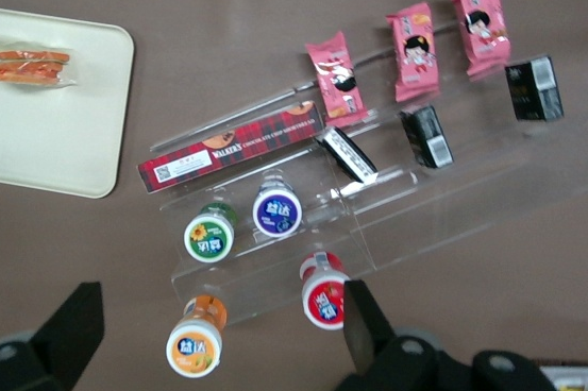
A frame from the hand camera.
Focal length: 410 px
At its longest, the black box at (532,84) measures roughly 3 inches.
